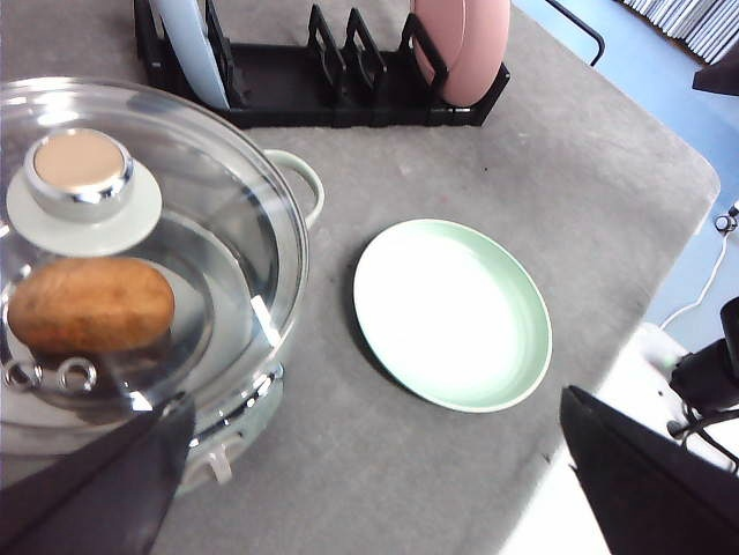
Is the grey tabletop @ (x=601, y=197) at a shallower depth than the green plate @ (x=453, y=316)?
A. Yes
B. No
B
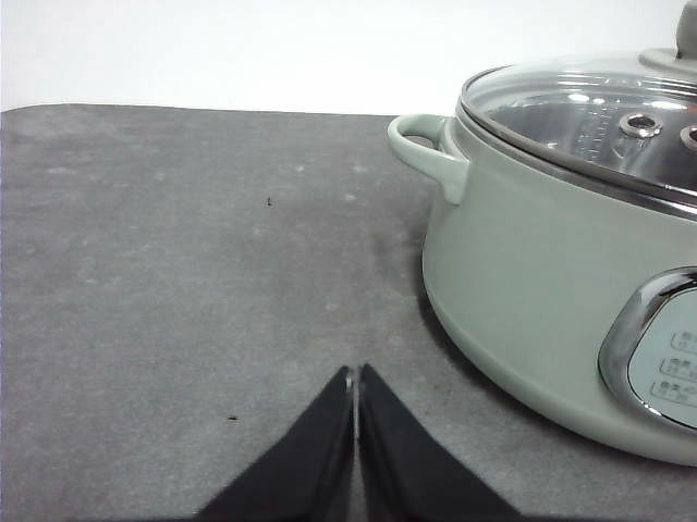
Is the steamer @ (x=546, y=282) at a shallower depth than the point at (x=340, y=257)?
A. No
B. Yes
B
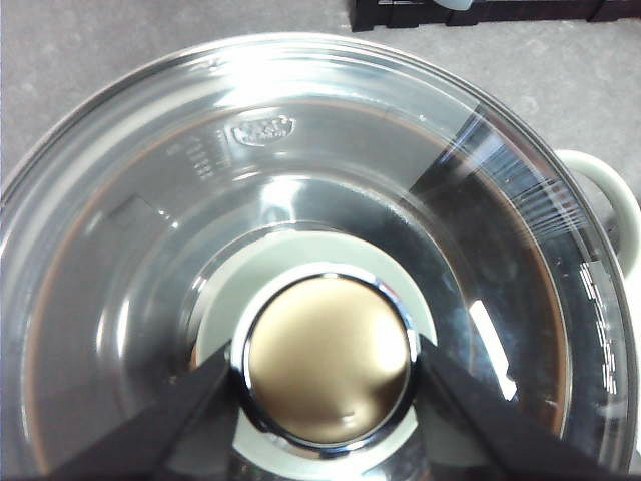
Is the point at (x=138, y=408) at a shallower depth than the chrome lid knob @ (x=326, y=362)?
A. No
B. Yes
A
